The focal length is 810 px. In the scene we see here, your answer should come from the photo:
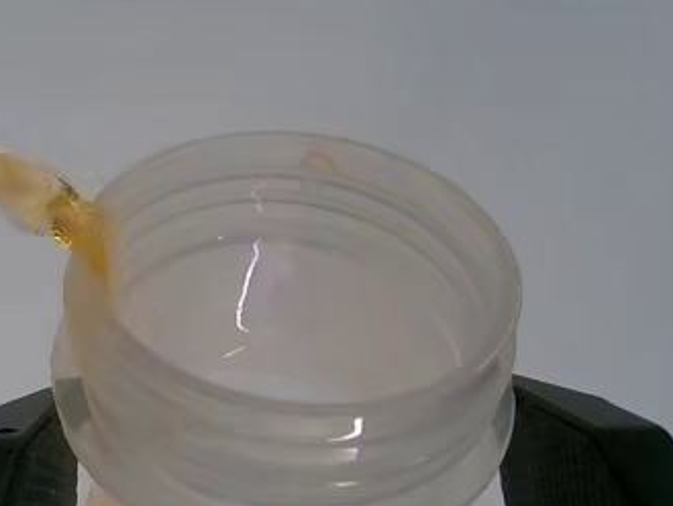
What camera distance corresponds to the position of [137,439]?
0.248ft

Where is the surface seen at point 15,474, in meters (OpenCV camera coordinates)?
(-0.029, 0.020, 0.068)

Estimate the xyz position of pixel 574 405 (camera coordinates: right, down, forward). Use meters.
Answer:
(0.025, 0.016, 0.089)

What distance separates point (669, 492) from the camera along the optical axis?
0.239 feet

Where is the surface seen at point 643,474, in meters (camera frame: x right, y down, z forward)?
(0.027, 0.020, 0.075)

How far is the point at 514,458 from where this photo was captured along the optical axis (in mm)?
89

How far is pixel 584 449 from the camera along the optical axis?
0.263 ft

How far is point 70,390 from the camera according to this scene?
7.7cm

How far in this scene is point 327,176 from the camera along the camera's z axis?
100 mm

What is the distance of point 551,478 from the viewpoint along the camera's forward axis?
86mm

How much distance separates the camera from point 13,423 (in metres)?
0.074

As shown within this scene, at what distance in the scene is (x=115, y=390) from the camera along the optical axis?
0.251 ft
